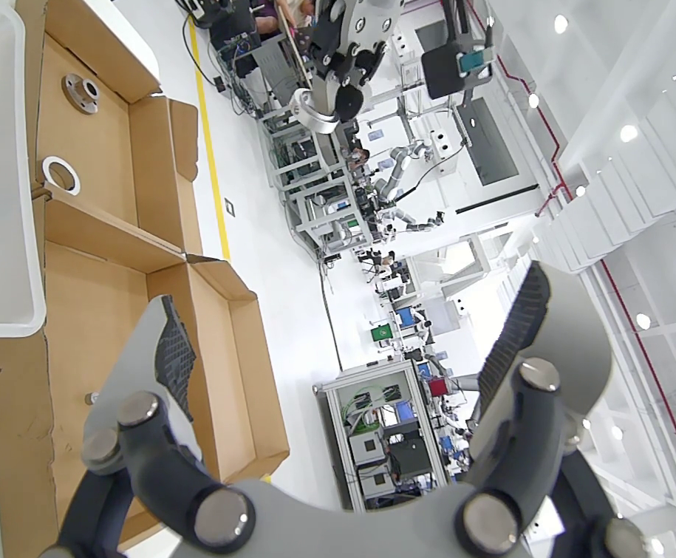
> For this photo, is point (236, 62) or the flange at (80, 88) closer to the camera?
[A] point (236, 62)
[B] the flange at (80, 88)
B
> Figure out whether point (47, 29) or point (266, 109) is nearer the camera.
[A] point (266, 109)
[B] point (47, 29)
B
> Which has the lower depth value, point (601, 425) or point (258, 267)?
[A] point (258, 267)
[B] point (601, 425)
A
